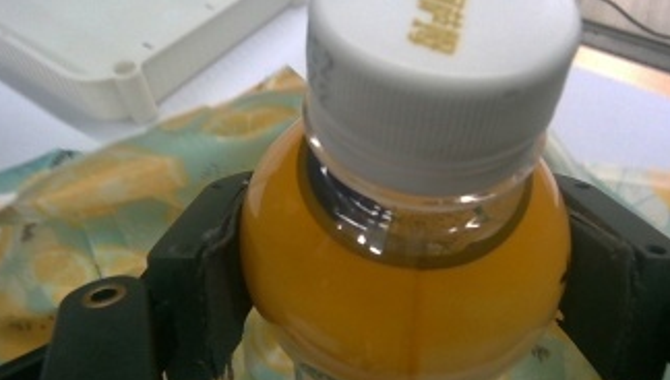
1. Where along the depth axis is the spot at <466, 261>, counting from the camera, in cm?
6.8 centimetres
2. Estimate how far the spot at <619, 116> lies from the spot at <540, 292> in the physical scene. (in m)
0.273 metres
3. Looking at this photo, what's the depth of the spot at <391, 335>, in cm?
6.8 centimetres
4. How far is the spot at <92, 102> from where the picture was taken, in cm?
26.8 centimetres
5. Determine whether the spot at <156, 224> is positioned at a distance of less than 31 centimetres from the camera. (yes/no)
Yes
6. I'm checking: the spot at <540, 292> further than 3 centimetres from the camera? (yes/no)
Yes
